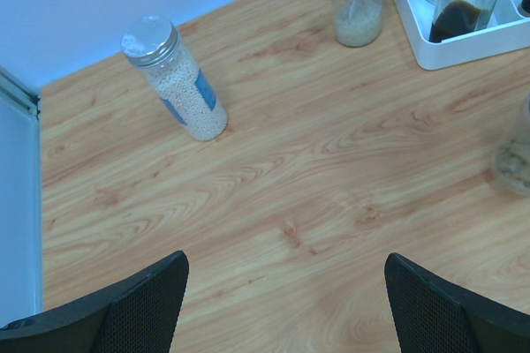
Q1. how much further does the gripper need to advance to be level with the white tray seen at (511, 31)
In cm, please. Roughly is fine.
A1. about 33cm

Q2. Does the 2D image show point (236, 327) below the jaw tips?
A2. yes

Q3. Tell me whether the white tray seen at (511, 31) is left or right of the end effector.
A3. right

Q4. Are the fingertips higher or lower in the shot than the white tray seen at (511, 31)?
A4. lower

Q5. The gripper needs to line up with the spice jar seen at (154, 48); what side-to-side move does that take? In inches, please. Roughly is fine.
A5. left: 5in

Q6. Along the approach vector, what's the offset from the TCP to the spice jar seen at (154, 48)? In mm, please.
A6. about 259mm

